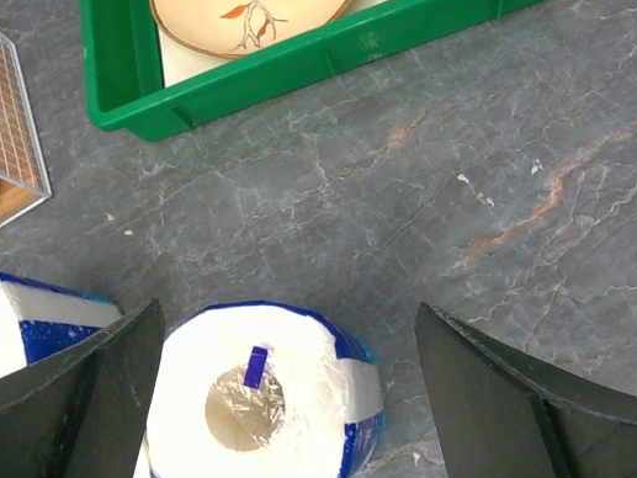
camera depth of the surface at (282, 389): 21.9 centimetres
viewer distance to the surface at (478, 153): 34.3 centimetres
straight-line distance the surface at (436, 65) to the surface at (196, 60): 19.3 centimetres
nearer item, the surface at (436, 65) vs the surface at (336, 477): the surface at (336, 477)
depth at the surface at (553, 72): 34.6 centimetres
